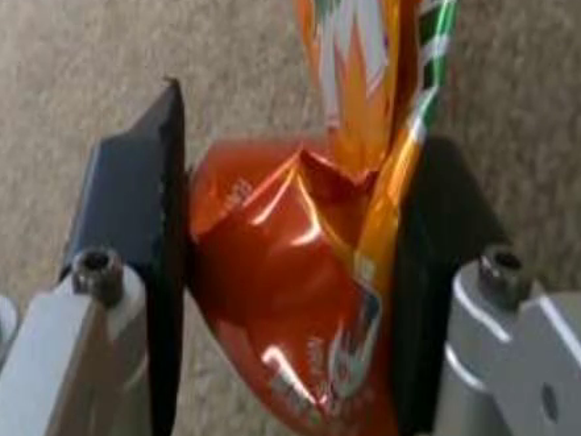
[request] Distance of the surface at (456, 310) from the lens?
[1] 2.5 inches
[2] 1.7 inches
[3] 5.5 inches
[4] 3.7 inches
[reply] 4
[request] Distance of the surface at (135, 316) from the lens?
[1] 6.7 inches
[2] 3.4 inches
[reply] 2
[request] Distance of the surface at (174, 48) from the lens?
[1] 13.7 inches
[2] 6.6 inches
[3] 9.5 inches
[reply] 3
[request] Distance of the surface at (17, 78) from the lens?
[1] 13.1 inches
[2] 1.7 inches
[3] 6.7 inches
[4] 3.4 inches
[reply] 1
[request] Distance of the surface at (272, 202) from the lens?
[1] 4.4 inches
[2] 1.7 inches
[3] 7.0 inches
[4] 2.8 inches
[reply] 1
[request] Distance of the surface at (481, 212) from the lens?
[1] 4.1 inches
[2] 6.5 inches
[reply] 1
